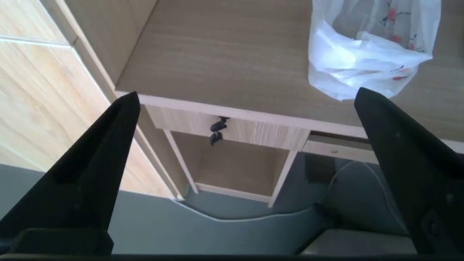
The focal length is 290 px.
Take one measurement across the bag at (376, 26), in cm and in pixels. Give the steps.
Real span: about 18.8 cm
Edges: (310, 26), (438, 26)
Span in pixels = 438 - 310 = 128 px
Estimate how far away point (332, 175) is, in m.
1.101
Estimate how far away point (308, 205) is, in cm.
105.0
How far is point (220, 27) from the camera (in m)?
0.529
